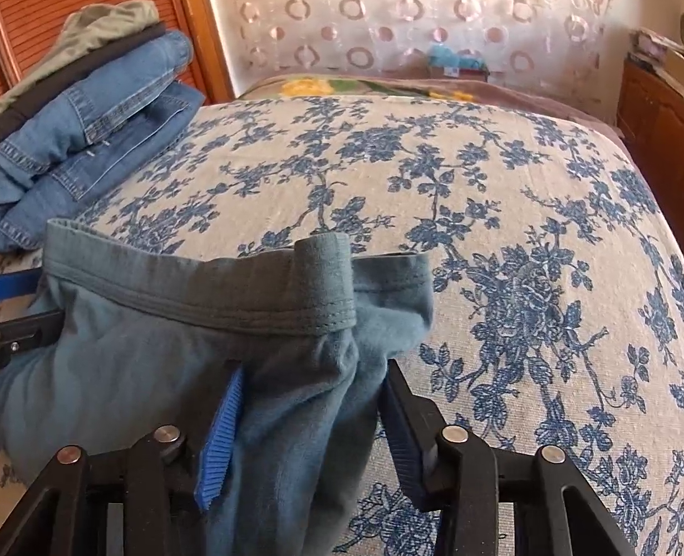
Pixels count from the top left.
* **lens-to-pants near 151,358 distance:** 4.9 in
* **the surface at 333,334 range from camera:** 4.0 in
* **distance from the surface at 142,208 to the surface at 424,325:** 8.8 in
